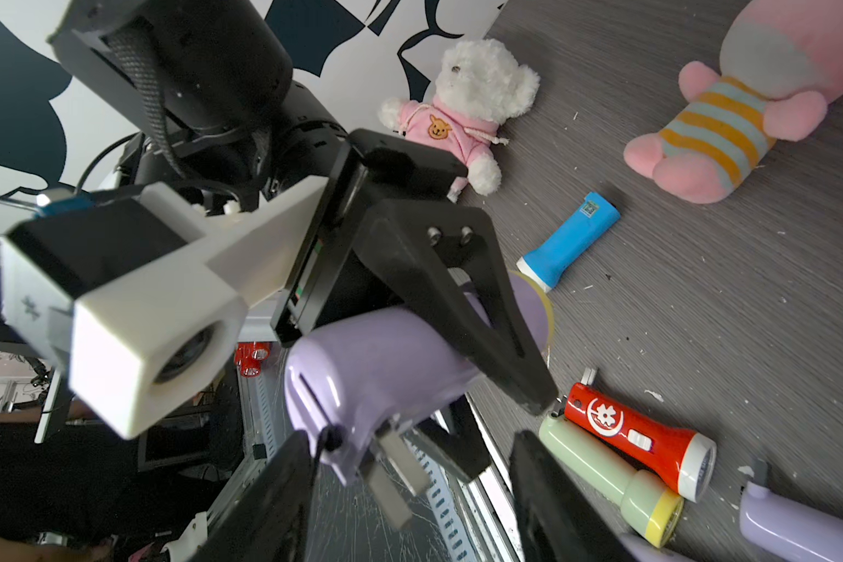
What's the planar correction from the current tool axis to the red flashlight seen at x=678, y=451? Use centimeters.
right: 20.5 cm and down: 18.7 cm
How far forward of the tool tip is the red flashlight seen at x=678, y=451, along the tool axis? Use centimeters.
13.1 cm
